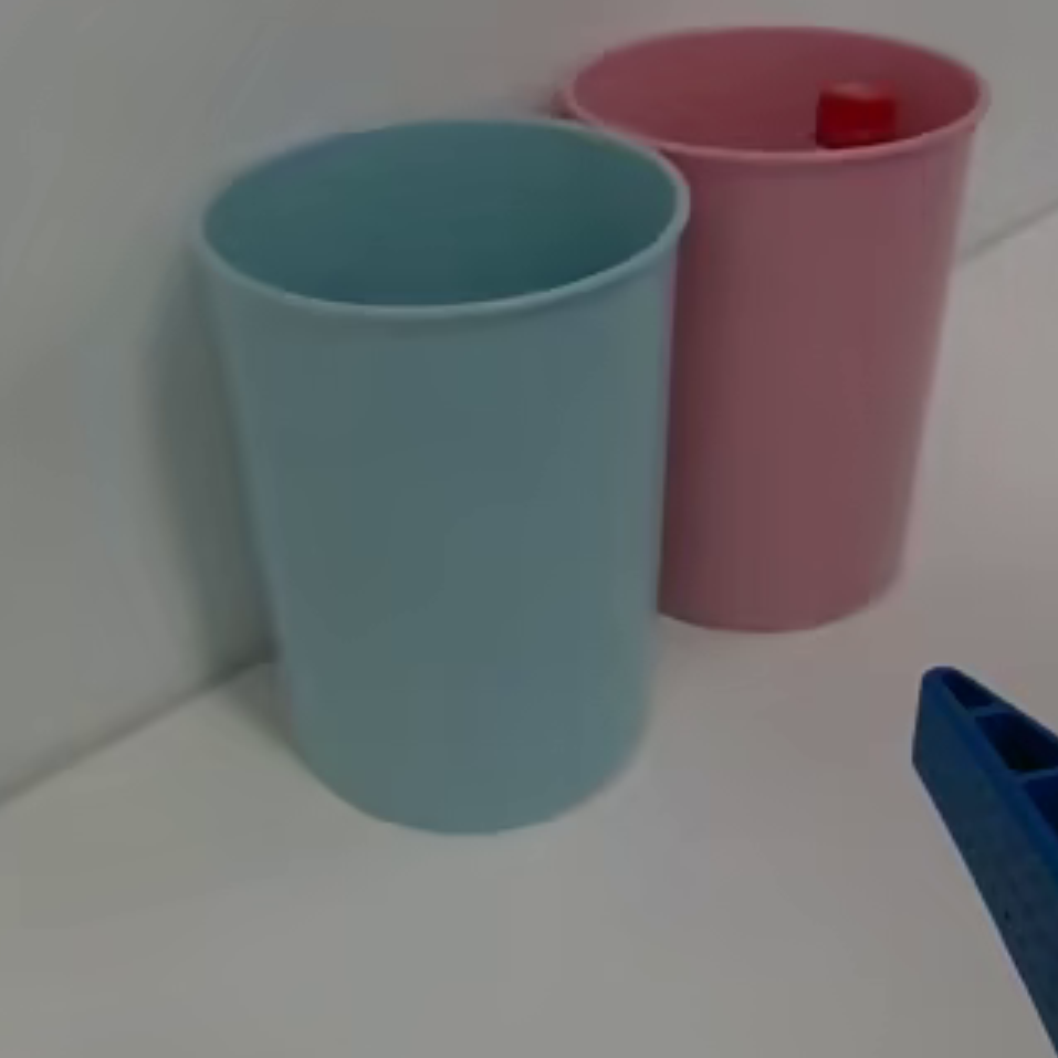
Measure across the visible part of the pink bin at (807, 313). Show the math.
Real size ≈ 25.8 cm
Opposite edges: (761, 27), (872, 593)
Size in pixels = √((872 - 761)² + (593 - 27)²) = 577 px
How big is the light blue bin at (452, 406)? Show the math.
Real size ≈ 26.5 cm
Opposite edges: (444, 124), (444, 830)
Size in pixels = 830 - 124 = 706 px
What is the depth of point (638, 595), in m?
0.471
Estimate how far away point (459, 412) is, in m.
0.390
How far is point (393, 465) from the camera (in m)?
0.403
